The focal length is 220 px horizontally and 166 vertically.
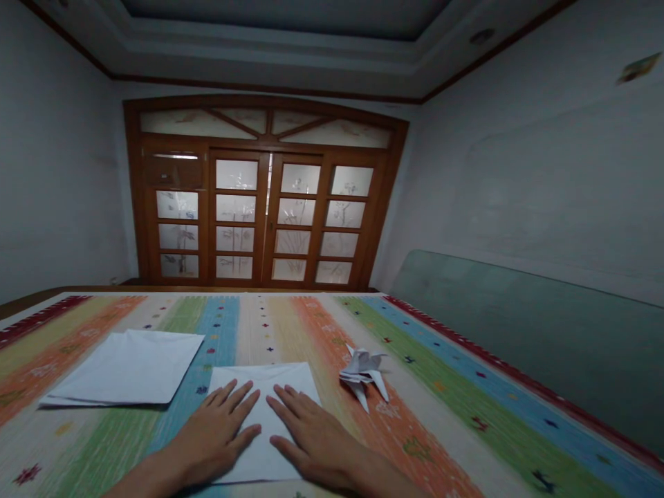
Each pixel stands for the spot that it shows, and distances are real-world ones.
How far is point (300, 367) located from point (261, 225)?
2006 millimetres

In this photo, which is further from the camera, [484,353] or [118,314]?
[484,353]

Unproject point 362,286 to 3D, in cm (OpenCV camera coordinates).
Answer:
(36.3, 63.5, 295.8)

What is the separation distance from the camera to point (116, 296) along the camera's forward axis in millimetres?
632

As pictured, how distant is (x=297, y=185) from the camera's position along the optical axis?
2163 mm

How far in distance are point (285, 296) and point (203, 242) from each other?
1.732m

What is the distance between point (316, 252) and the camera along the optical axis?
2.538 meters

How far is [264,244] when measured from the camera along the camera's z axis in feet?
7.479

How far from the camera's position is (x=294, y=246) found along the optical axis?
245.4 centimetres

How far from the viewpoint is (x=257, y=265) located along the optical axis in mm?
2368

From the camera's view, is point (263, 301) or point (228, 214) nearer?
point (263, 301)

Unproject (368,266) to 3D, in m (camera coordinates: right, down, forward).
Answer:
(0.407, 0.279, 2.811)

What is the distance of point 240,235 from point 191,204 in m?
0.705

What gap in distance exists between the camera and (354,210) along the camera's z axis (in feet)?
8.225

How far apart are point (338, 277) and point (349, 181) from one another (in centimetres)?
147.7

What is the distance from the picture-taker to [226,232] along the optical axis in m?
2.129

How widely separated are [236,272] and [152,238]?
1.057m

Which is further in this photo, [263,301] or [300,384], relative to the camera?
[263,301]

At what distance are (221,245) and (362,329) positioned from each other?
2025mm

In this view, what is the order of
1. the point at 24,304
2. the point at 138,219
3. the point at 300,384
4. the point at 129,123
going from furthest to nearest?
the point at 138,219
the point at 129,123
the point at 24,304
the point at 300,384

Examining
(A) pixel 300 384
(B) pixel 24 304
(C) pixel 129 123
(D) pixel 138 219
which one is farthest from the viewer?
(D) pixel 138 219

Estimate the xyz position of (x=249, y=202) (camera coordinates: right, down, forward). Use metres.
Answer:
(-0.831, -0.637, 2.078)

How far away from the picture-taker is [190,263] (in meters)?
2.115
